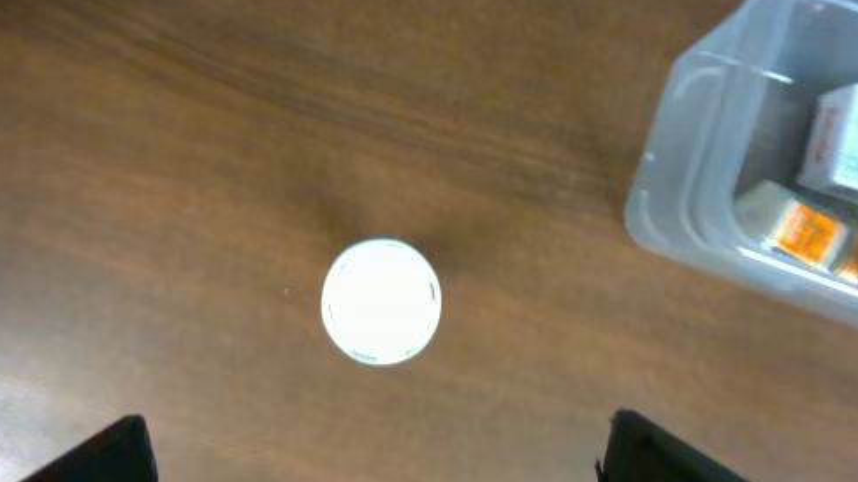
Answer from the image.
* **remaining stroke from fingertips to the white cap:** 0.069m.
